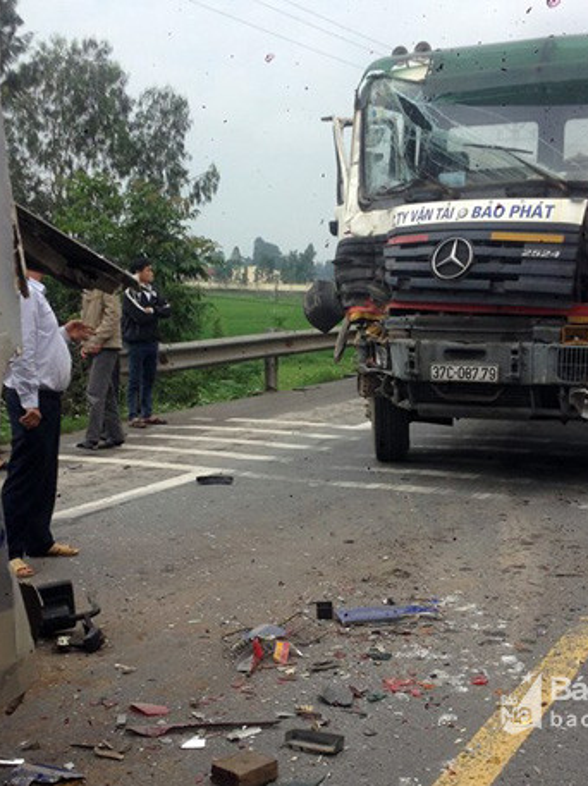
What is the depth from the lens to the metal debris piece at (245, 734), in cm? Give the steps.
Edges: (226, 738), (264, 729)
Physical size parallel to the image plane ≈ 13.8 cm
Size in pixels = √((264 − 226)² + (738 − 729)²) = 39 px
Focal length ≈ 1100 px
Depth = focal length × physical size / size in pixels = 1100 × 13.8 / 39 = 389.2 cm
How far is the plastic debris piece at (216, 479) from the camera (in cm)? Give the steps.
Edges: (195, 479), (233, 479)
Physical size parallel to the image plane ≈ 29.9 cm
Size in pixels = 233 − 195 = 38 px
Depth = focal length × physical size / size in pixels = 1100 × 29.9 / 38 = 865.5 cm
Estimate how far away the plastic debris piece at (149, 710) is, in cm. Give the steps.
Edges: (129, 707), (168, 712)
Physical size parallel to the image plane ≈ 14.8 cm
Size in pixels = √((168 − 129)² + (712 − 707)²) = 39 px
Depth = focal length × physical size / size in pixels = 1100 × 14.8 / 39 = 417.4 cm
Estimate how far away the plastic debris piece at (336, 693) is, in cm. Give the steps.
Edges: (318, 695), (354, 695)
Physical size parallel to the image plane ≈ 13.5 cm
Size in pixels = 354 − 318 = 36 px
Depth = focal length × physical size / size in pixels = 1100 × 13.5 / 36 = 412.5 cm
